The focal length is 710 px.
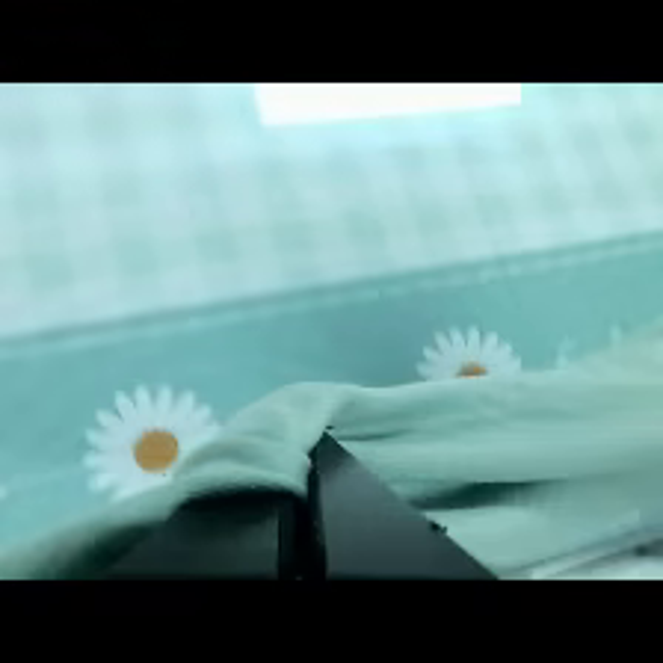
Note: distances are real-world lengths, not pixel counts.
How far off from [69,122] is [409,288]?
376 mm

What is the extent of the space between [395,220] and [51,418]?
1.284 feet

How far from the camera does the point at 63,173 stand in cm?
68.0

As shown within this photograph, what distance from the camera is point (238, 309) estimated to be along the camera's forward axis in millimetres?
668

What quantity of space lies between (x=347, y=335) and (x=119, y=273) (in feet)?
0.724

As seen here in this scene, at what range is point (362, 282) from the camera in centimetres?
70.9

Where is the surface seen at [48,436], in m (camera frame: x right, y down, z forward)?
(-0.215, 0.078, 0.588)

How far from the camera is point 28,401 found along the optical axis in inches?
23.39

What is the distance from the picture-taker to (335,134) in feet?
2.525

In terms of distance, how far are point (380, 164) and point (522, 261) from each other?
186 mm

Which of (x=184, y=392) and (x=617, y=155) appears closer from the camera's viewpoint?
(x=184, y=392)

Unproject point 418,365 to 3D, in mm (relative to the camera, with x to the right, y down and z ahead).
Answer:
(107, 22, 690)

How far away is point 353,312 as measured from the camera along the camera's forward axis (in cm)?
69.5

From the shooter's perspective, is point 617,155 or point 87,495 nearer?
point 87,495

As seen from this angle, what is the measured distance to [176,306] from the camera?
655 mm

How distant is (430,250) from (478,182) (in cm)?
11.4

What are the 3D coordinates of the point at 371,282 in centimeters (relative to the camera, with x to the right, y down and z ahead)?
(6.3, -6.0, 71.2)

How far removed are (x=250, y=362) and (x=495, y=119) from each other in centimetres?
42.9

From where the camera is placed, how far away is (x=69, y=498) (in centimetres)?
57.5

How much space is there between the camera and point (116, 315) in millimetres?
639
